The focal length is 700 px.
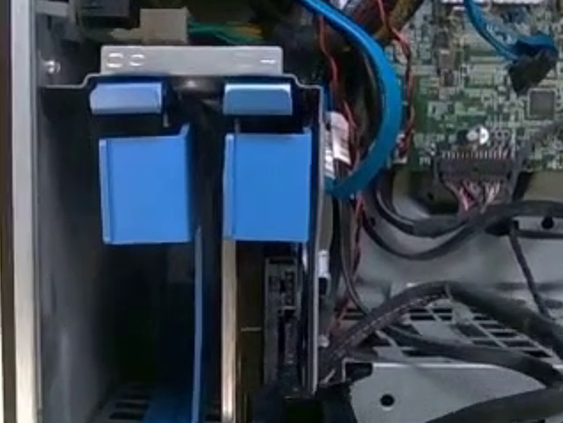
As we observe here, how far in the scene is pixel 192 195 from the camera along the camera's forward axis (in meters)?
0.179

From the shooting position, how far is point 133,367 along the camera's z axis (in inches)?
10.96

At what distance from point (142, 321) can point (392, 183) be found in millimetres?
124

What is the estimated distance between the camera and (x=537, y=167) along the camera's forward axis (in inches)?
12.27

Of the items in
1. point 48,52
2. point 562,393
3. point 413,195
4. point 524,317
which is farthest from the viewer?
point 413,195

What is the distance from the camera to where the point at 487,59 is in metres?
0.306

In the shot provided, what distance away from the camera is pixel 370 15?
248 millimetres

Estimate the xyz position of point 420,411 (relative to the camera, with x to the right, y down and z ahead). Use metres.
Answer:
(0.046, 0.066, 0.237)

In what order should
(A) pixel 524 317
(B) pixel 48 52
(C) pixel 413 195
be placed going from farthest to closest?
(C) pixel 413 195, (A) pixel 524 317, (B) pixel 48 52

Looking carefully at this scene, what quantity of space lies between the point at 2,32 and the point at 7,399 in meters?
0.086

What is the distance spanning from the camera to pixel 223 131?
179 mm

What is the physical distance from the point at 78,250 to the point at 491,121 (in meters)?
0.190

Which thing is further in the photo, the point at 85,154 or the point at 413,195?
the point at 413,195

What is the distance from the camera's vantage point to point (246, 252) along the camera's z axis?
0.582ft

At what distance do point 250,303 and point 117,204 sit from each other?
4.2 cm

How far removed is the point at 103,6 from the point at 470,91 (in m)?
0.178

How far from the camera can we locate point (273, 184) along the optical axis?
0.171 m

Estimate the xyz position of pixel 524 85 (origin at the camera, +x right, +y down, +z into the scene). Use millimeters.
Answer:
(104, -54, 305)

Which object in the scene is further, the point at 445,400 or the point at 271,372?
the point at 445,400

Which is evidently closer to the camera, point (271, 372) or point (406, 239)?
point (271, 372)

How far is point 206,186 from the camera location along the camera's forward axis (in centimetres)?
18.5

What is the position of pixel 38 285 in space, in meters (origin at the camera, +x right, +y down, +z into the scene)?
(-0.058, 0.018, 0.163)

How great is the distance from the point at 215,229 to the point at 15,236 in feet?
0.179
